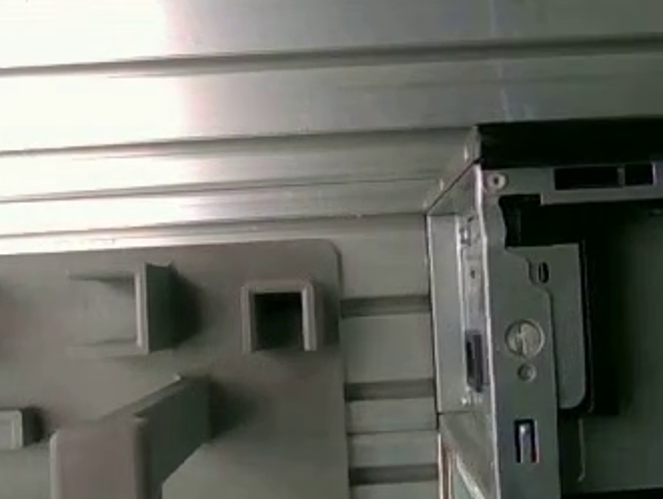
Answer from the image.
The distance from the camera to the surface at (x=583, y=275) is 0.21 meters.
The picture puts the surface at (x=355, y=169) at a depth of 0.38 meters.
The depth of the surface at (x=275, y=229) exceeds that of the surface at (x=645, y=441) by 0.16 meters.
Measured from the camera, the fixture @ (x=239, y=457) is 0.37 meters away.
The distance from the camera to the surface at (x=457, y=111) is 0.38 meters.
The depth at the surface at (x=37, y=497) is 0.37 meters.
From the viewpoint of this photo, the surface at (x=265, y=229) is 0.38 meters away.
